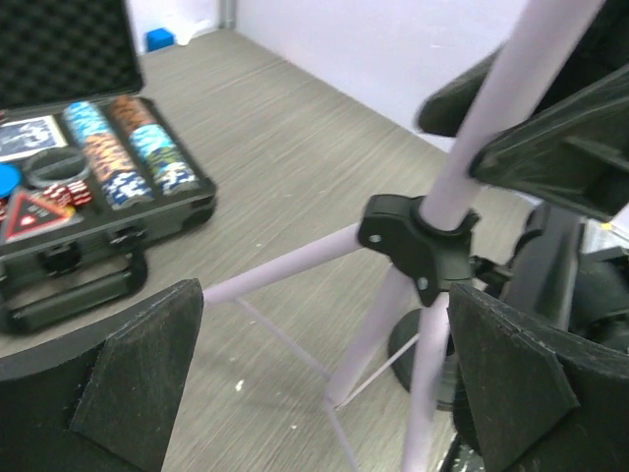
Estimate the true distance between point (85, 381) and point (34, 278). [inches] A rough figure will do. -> Roughly 15 inches.
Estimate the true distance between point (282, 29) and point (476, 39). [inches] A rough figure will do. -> Roughly 14 inches.
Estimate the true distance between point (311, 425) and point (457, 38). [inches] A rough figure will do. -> Roughly 23 inches.
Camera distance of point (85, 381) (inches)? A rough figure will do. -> Roughly 3 inches.
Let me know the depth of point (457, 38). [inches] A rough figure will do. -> Roughly 25 inches.
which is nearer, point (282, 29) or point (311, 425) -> Point (311, 425).
